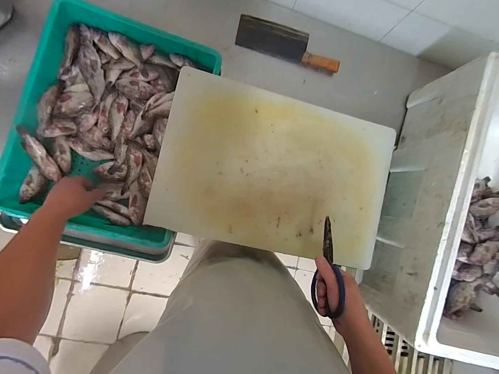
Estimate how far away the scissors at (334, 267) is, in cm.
51.4
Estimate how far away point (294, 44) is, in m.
0.709
